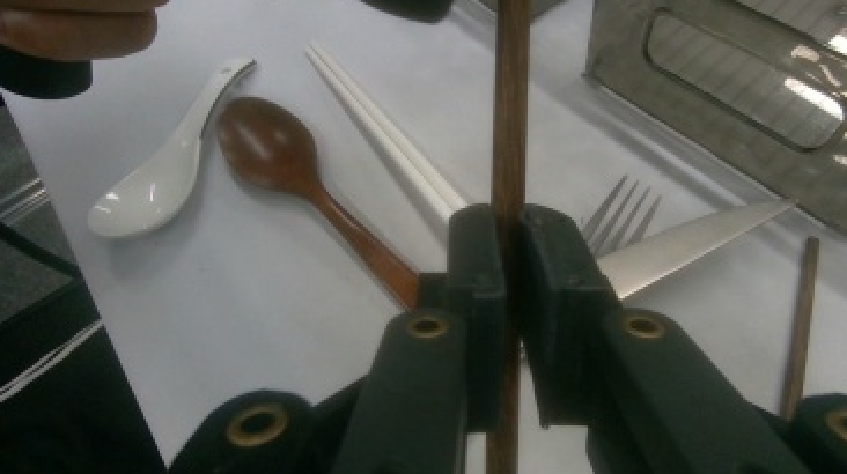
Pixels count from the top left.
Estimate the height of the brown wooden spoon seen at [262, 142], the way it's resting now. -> about 22mm
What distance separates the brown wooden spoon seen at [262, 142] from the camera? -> about 243mm
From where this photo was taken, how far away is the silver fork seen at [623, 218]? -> about 225mm
